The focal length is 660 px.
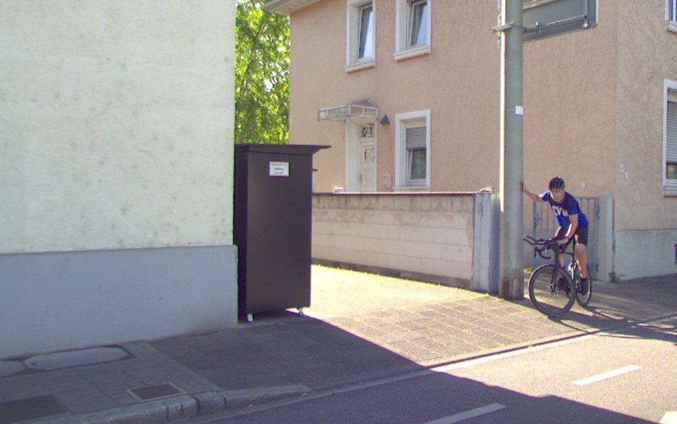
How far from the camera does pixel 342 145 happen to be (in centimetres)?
1891

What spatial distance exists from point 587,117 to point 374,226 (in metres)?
4.56

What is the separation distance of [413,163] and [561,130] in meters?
4.88

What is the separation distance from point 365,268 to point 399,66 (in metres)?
6.46

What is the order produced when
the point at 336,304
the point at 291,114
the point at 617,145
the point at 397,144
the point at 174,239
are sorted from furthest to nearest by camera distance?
1. the point at 291,114
2. the point at 397,144
3. the point at 617,145
4. the point at 336,304
5. the point at 174,239

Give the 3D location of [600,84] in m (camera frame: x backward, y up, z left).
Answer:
(-11.97, 2.32, -4.93)

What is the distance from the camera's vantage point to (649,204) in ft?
40.4

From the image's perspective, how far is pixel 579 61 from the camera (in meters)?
12.3

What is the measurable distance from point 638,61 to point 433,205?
5.05 m

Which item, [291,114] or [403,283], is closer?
[403,283]

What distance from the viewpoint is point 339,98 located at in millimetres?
18972

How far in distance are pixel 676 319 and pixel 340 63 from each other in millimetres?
12673

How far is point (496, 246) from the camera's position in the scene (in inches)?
385

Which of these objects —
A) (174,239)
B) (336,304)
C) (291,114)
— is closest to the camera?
(174,239)

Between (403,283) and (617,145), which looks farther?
(617,145)

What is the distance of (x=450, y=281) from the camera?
10459mm

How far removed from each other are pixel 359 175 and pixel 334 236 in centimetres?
573

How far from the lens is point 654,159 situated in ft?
40.7

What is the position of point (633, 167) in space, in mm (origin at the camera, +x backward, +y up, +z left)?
(-11998, 811, -5570)

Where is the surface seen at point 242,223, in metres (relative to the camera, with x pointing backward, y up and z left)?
(-7.70, -0.13, 1.09)

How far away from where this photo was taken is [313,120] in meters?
20.1

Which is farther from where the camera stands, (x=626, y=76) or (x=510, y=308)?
(x=626, y=76)

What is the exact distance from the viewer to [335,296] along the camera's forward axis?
9.28m
